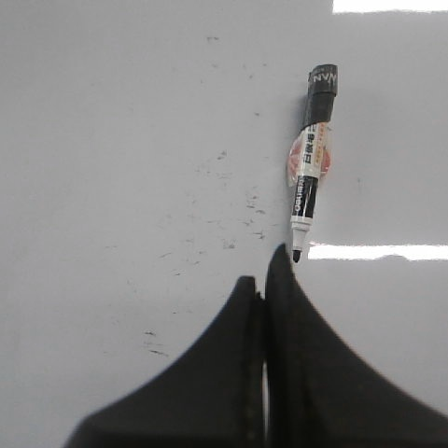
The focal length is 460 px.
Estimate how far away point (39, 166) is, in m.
0.342
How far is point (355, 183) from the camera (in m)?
0.334
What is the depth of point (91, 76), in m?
0.351
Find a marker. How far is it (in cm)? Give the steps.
Location: (322, 79)
Opposite edges: (296, 261), (325, 65)
Size in pixels = sqrt((325 - 296)^2 + (261 - 65)^2) = 198 px
True size ≈ 13.7 cm
Distance = focal length * true size / size in pixels = 460 * 13.7 / 198 = 31.8 cm
